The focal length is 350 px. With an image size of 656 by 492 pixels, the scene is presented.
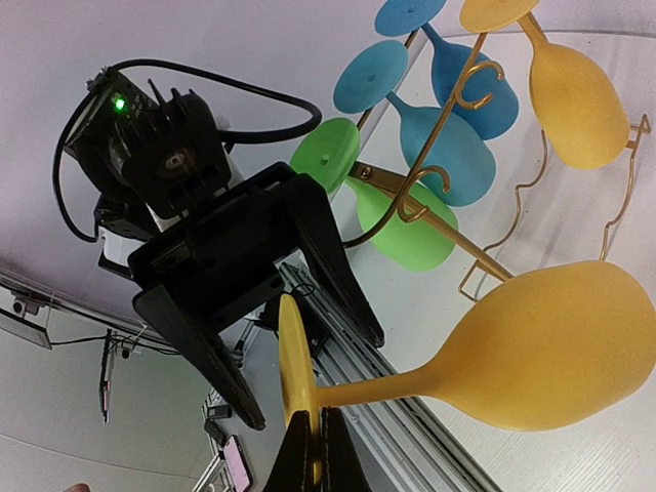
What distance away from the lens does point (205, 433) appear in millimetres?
973

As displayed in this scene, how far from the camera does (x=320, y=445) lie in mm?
77

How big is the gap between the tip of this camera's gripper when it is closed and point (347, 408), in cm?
53.3

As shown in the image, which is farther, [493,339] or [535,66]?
[535,66]

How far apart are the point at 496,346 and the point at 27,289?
928mm

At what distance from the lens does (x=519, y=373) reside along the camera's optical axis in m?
0.108

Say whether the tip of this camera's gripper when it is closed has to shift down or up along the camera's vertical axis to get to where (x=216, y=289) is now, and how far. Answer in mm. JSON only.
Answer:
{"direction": "up", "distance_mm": 28}

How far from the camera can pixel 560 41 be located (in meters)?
0.474

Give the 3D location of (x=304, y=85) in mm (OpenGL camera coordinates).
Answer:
(-38, 379, -772)

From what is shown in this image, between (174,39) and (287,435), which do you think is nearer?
(287,435)

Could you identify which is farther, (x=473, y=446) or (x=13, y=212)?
(x=13, y=212)

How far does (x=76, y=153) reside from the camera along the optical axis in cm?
16.9

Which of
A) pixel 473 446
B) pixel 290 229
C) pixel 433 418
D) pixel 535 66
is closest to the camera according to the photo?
pixel 290 229

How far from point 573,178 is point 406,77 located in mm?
579

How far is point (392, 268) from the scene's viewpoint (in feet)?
2.137

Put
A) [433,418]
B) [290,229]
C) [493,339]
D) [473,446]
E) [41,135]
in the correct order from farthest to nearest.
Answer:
[41,135]
[433,418]
[473,446]
[290,229]
[493,339]

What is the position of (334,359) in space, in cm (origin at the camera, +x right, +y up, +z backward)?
(2.6, -21.8, -65.9)

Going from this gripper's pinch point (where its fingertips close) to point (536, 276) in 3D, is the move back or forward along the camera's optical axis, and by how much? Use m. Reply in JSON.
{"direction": "forward", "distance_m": 0.035}

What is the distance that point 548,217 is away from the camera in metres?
0.425

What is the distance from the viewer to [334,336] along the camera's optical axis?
2.253 feet

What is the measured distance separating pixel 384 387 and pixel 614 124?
288 millimetres

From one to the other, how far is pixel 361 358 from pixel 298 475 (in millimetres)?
575

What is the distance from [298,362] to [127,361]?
1.085m

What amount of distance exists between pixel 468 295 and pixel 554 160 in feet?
0.812

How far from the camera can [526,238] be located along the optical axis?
447mm

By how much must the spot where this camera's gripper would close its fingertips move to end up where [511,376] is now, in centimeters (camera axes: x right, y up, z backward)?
(6.9, 0.5, -1.5)

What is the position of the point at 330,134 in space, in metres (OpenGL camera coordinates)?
(0.007, 0.088, -0.268)
